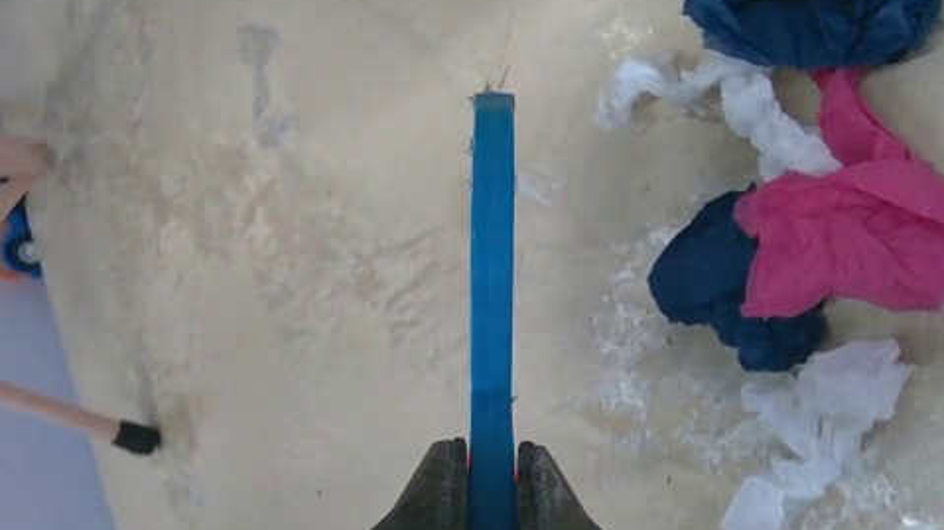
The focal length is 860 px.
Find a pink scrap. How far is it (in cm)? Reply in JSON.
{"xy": [856, 229], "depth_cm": 19.3}
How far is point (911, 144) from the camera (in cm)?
20.7
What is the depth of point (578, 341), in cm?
29.3
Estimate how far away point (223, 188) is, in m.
0.43
